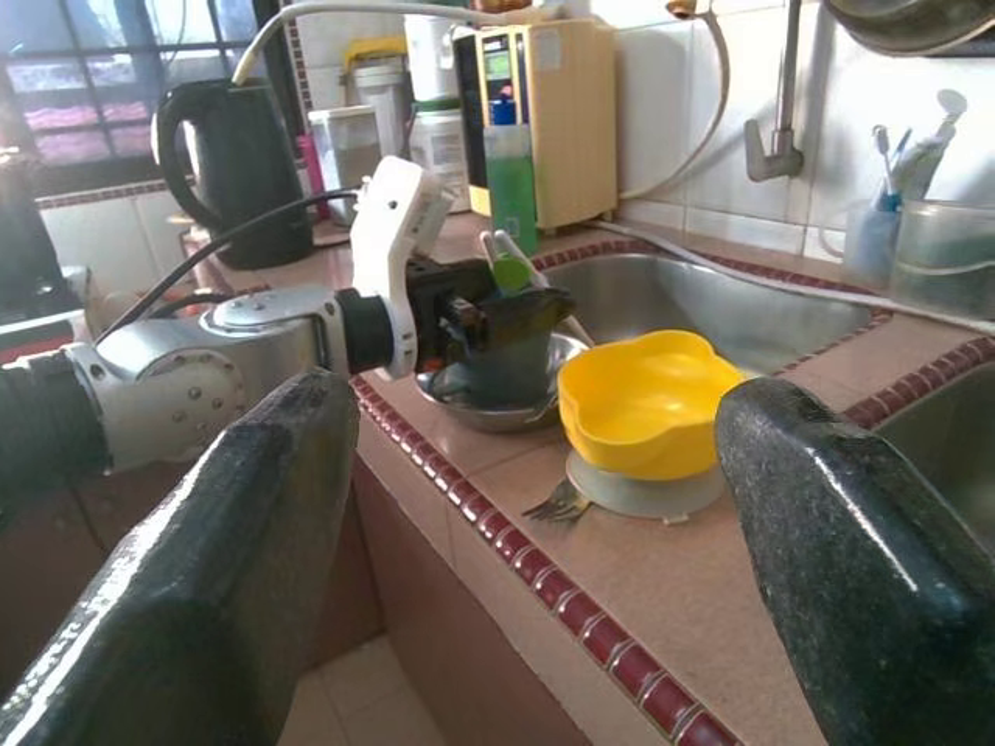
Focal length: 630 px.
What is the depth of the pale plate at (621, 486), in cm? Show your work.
Real span ≈ 8.7 cm
Endpoints: (567, 480), (715, 497)
Apparent span = √((715 − 567)² + (497 − 480)²) = 149 px
Distance from the camera = focal length × real span / apparent span = 630 × 8.7 / 149 = 36.8 cm
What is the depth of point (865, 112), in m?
0.66
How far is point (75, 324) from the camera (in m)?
0.86
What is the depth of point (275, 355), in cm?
30.0
